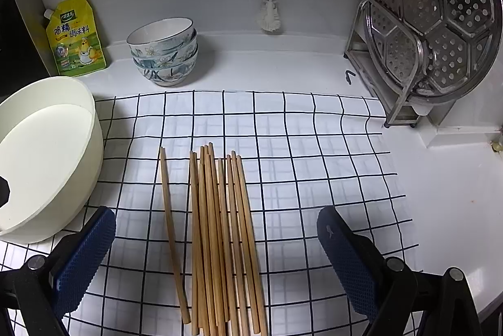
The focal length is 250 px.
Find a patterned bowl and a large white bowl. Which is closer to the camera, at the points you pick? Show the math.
Patterned bowl: at (166, 77), depth ≈ 40.3 cm
Large white bowl: at (41, 140), depth ≈ 35.1 cm
Compare the depths: 35.1 < 40.3
Answer: large white bowl
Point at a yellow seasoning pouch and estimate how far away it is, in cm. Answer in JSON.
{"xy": [72, 36], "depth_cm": 44.0}
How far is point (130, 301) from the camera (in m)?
0.23
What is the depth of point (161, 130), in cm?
37.7
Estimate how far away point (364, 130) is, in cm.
36.1
